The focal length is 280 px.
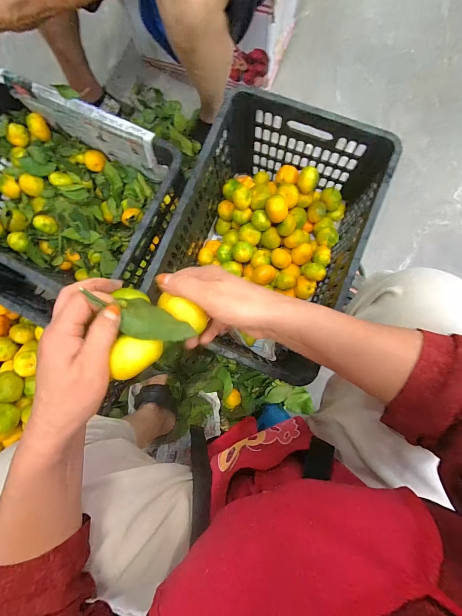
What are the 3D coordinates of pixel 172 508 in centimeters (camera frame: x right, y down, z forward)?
(-7.7, 26.3, 37.2)

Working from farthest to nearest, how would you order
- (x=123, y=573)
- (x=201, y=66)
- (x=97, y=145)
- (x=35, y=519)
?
(x=97, y=145)
(x=201, y=66)
(x=123, y=573)
(x=35, y=519)

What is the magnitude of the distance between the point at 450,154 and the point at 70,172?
98.7 centimetres

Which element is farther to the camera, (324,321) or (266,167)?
(266,167)

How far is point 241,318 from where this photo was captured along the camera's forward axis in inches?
9.77

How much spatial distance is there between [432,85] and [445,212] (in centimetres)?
35.2

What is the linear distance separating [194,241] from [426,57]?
0.82 metres

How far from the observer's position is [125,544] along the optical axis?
32.1 cm

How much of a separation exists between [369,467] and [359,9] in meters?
1.19

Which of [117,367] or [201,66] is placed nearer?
[117,367]

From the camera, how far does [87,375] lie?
0.23 metres

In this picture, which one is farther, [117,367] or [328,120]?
[328,120]

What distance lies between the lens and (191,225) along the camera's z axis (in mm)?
607

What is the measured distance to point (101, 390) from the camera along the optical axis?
0.788 feet

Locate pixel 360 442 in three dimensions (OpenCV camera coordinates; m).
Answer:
(0.164, 0.169, 0.358)

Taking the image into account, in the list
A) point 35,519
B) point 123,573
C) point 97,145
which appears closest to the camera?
point 35,519

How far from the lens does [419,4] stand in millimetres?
792

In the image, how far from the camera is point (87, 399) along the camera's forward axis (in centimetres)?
23.0

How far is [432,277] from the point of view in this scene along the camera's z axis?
31.8 cm

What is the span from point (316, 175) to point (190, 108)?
495mm

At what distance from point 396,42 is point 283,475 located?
113.4cm

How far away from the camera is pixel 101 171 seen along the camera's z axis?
0.71m

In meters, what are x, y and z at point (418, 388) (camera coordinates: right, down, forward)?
(0.161, 0.069, 0.243)
